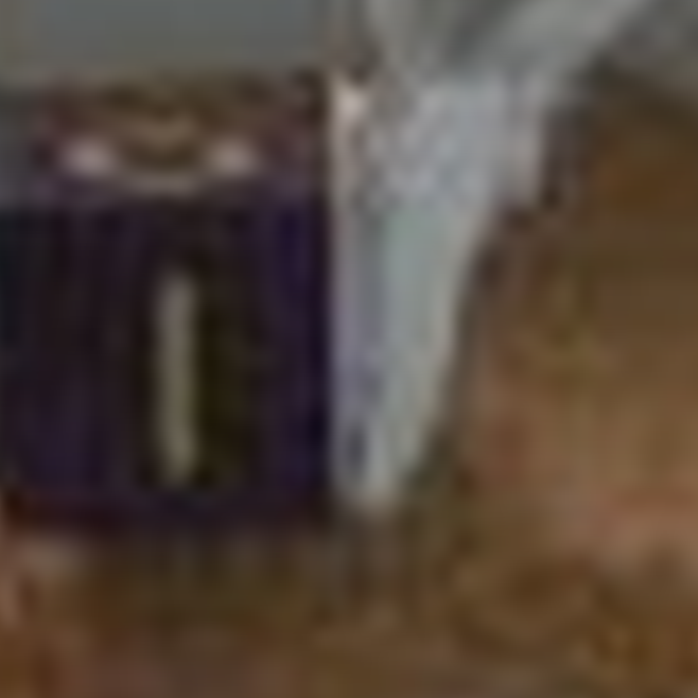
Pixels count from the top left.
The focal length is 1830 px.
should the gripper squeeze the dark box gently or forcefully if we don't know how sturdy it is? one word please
gently
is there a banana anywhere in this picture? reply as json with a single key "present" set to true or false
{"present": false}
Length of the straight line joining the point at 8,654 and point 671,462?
~9 centimeters
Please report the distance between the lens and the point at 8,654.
~18 centimeters
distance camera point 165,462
~18 centimeters
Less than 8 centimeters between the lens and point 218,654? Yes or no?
no
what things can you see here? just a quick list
dark box with yellow markings, pale greyish-white object, brown surface, grey background
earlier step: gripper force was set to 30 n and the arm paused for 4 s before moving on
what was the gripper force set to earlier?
30 n
